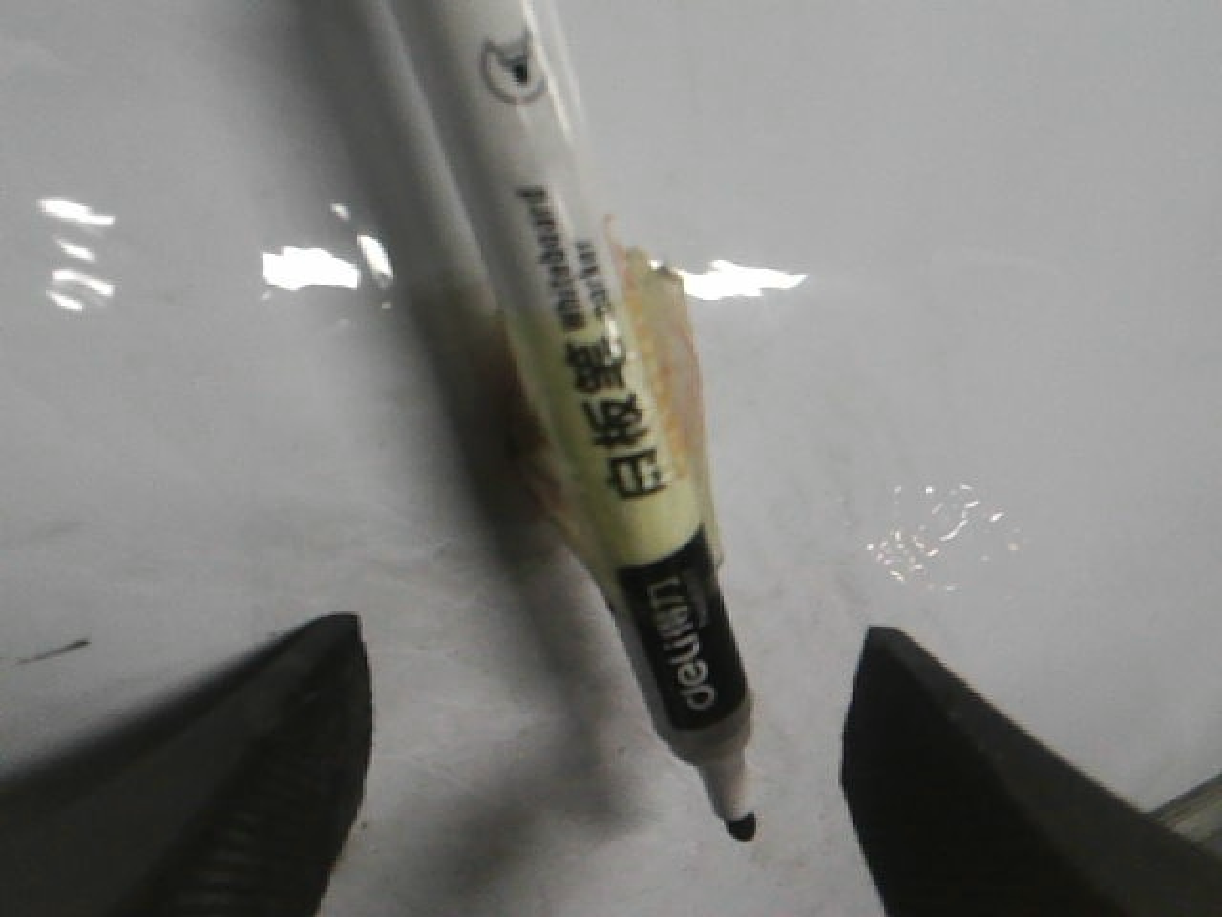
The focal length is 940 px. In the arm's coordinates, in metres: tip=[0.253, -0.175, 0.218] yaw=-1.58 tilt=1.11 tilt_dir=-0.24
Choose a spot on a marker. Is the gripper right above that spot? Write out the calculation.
Marker: pixel (631, 497)
Where the gripper would land: (513, 769)
Error right in the image ≈ -0.007 m (as if seen from straight overhead; perspective puts the point's pixel right of the landing spot)
Error up in the image ≈ 0.013 m
Image right, in the arm's axes = (cos(yaw), sin(yaw)) = (cos(-1.58), sin(-1.58)) = (-0.009, -1.000)
Image up, in the arm's axes = (-sin(yaw), cos(yaw)) = (1.000, -0.009)
Move = error right * image right + error up * image up = -0.007 * (-0.009, -1.000) + 0.013 * (1.000, -0.009) = (0.013, 0.007) m
Goal = tip + move = (0.253, -0.175) + (0.013, 0.007) = (0.266, -0.168) m
Length of the move = sqrt(0.013^2 + 0.007^2) = 0.015 m
Lined up (within 0.02 m)? 0.015 < 0.02, so yes
